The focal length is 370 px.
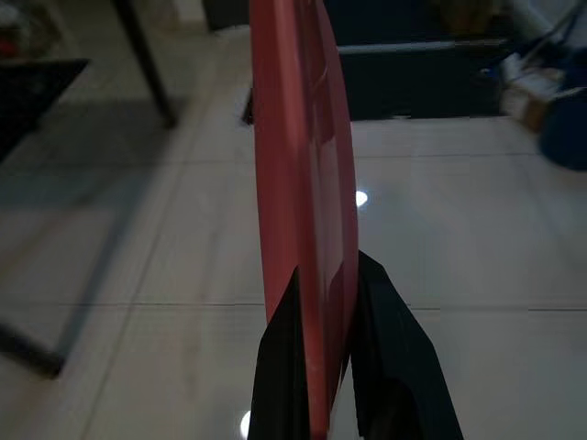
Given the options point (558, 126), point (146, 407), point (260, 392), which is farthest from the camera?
point (558, 126)

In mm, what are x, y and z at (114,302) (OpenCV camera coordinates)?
(-477, 223, 992)

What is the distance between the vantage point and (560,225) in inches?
39.81

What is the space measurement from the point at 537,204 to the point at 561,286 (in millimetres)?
263

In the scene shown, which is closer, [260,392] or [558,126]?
[260,392]

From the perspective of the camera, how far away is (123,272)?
1.049 meters

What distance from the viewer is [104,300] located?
0.998 meters

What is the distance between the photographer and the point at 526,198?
1.085 m

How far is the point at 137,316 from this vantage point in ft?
3.147

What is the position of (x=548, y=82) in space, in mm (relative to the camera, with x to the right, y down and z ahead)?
(846, -449, 1248)

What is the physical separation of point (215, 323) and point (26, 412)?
44.1 cm

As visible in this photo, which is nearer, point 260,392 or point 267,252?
point 260,392

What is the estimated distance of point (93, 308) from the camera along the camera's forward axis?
98.4 centimetres

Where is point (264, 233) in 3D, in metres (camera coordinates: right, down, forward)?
(-0.014, 0.007, 0.172)

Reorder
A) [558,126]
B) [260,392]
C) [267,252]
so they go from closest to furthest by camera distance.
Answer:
1. [260,392]
2. [267,252]
3. [558,126]

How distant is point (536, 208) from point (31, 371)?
136.7 cm

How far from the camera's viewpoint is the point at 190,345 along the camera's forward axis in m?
0.899

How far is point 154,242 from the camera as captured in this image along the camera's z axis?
1108 mm

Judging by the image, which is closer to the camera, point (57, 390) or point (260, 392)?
point (260, 392)

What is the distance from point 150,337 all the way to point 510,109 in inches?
53.67

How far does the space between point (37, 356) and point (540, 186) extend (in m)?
1.380

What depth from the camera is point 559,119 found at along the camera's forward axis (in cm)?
110.1

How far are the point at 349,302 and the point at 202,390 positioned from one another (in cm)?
86.8
